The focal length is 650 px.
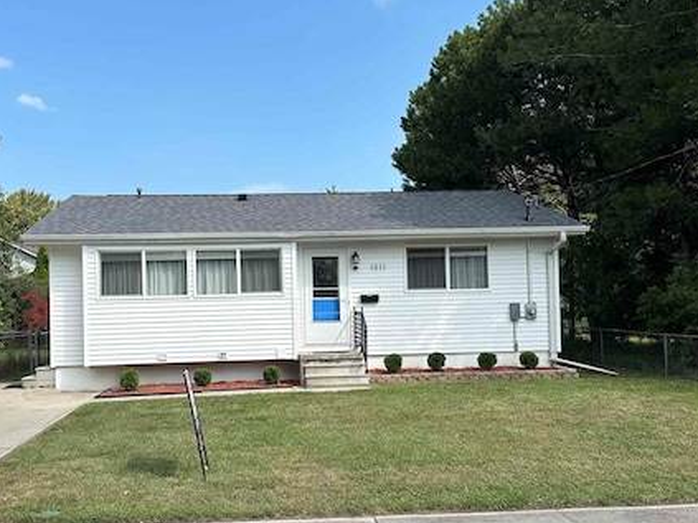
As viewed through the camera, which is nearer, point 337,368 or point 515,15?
point 337,368

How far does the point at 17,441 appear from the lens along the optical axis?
7.64 meters

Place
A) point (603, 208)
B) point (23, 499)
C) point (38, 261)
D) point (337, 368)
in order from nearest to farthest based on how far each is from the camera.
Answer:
point (23, 499), point (337, 368), point (603, 208), point (38, 261)

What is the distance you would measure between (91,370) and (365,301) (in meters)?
5.76

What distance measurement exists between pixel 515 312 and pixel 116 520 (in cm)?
1051

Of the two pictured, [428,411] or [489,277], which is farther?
[489,277]

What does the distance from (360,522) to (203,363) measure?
861 cm

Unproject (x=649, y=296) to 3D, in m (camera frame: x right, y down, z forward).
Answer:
(6.74, 0.81, 15.38)

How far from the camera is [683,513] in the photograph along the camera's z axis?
16.3 feet

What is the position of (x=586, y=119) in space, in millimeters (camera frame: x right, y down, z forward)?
(6747, -4043, 19522)

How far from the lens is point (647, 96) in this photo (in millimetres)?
15427

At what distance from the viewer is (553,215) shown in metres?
14.6

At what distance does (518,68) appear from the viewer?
67.3ft

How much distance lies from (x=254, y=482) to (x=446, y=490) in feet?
5.41

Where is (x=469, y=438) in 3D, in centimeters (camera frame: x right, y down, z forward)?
(135, 201, 742)

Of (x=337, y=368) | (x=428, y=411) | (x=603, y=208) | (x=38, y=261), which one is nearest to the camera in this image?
(x=428, y=411)

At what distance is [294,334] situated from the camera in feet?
42.2

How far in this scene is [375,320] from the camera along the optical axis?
44.1 ft

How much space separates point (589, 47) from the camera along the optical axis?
15.7m

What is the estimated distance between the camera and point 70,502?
5.00 m

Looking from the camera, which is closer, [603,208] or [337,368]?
[337,368]

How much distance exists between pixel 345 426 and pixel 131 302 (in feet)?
19.9

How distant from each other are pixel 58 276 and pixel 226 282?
3.42 meters
